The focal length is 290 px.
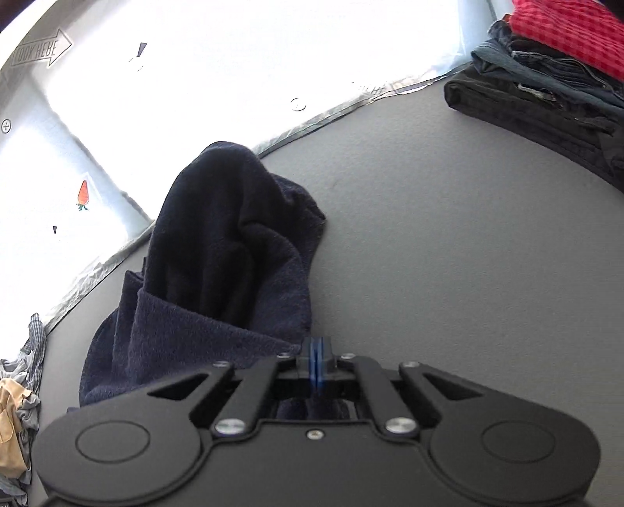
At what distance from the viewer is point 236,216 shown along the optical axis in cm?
28.0

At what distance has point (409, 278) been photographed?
245 millimetres

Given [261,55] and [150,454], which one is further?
[261,55]

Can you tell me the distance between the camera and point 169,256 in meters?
0.255

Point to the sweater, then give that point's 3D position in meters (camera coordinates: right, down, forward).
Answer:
(233, 254), at (-0.080, -0.016, 0.267)

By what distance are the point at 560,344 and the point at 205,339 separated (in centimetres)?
25.8

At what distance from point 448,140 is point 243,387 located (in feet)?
1.252

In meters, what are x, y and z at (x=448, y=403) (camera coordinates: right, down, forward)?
(0.032, 0.033, 0.062)

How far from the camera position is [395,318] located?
9.04 inches

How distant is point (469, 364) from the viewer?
183 millimetres

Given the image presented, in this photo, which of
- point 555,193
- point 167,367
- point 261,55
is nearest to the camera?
point 167,367

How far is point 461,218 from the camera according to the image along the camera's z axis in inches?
10.13

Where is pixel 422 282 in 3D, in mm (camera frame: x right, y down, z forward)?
(89, 10, 238)

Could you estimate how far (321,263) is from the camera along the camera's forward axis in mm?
295

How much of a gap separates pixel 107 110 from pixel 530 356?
61.9cm

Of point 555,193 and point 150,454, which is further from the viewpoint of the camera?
point 555,193

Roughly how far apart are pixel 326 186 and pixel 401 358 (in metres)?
0.245

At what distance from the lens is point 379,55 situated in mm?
427
